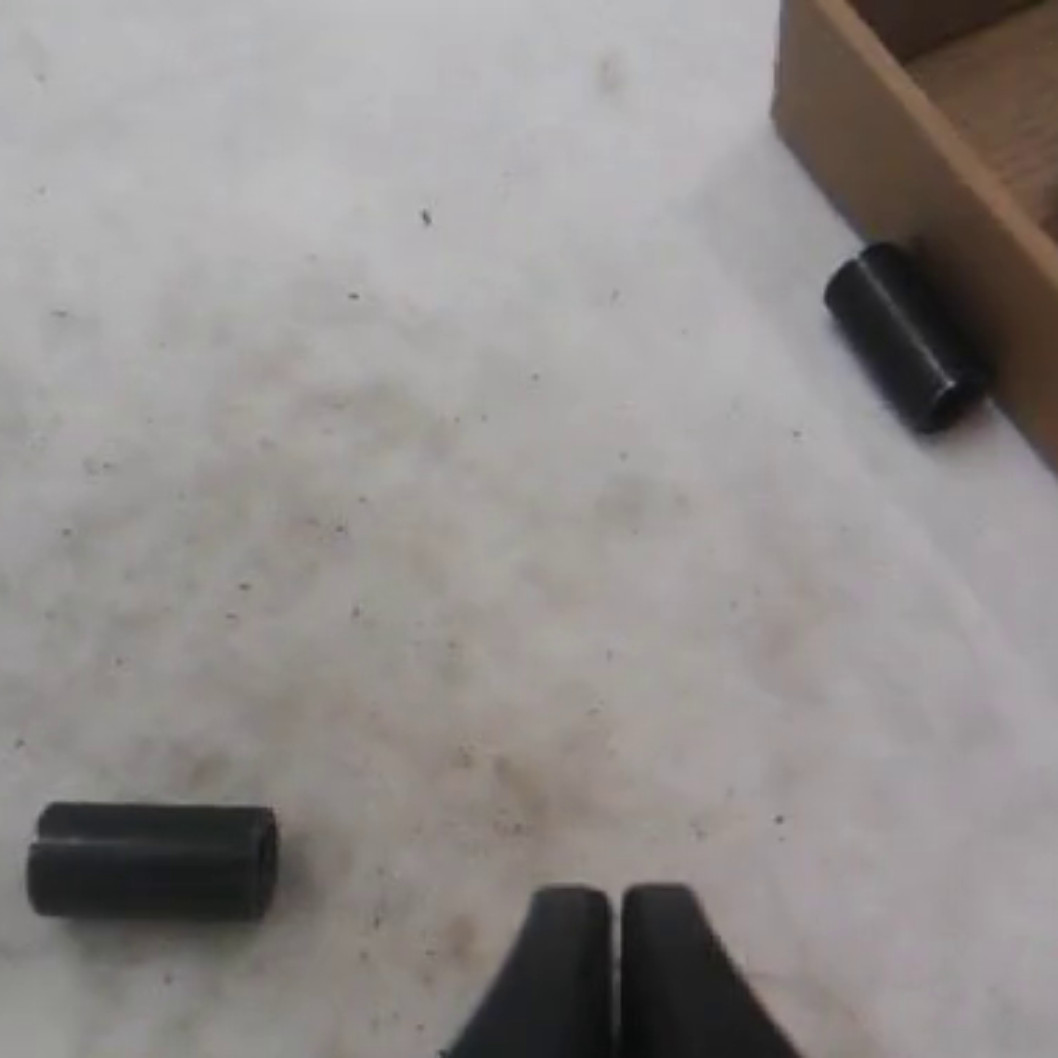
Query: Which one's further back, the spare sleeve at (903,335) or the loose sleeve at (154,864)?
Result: The spare sleeve is further away.
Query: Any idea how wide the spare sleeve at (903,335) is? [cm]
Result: The spare sleeve at (903,335): about 1.8 centimetres.
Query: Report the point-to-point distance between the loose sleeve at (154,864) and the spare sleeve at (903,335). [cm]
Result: Best guess: 15.8 centimetres.
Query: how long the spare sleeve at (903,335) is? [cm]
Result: around 3.6 centimetres
